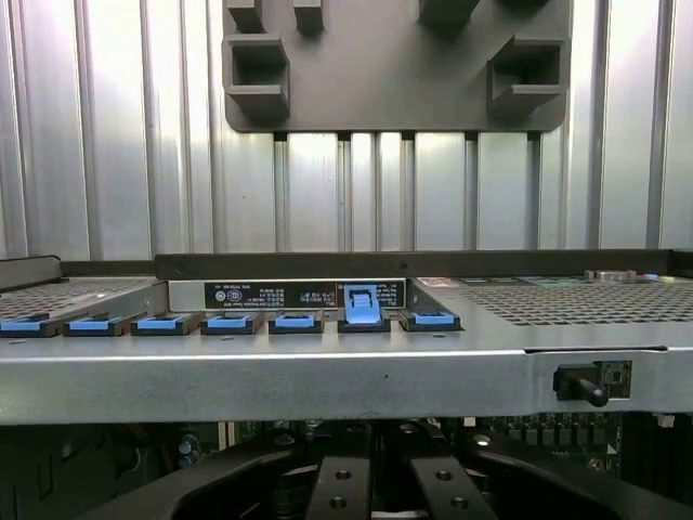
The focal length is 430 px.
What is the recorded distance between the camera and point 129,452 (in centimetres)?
21.6

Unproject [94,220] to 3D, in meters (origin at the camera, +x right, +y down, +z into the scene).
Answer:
(-0.158, -0.028, 0.266)

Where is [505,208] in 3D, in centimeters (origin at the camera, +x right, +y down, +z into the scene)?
(10.2, -3.6, 27.1)

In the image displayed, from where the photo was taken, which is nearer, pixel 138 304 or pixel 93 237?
pixel 138 304

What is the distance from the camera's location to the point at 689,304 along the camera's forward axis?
0.536 feet

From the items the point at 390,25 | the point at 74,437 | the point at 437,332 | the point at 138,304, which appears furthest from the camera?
the point at 390,25

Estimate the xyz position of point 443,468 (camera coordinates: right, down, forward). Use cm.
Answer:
(2.0, 4.2, 8.8)

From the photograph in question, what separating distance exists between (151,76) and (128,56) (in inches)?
0.70

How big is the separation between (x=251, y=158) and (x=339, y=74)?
2.93 inches

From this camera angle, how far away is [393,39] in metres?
0.26

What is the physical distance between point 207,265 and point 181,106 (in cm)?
10.1

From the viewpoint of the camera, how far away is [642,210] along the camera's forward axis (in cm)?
27.1

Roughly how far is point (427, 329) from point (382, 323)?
0.01 m

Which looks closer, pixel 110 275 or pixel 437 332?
pixel 437 332

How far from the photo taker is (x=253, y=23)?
0.24 metres

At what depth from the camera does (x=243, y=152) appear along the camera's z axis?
10.49 inches

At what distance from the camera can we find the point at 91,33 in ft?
0.84

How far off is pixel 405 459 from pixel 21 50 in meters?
0.32

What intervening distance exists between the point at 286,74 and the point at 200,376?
202mm

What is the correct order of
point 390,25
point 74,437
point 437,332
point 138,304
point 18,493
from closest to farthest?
point 437,332, point 18,493, point 74,437, point 138,304, point 390,25

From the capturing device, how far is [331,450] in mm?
98

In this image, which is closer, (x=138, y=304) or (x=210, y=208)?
(x=138, y=304)

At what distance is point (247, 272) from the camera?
0.26m
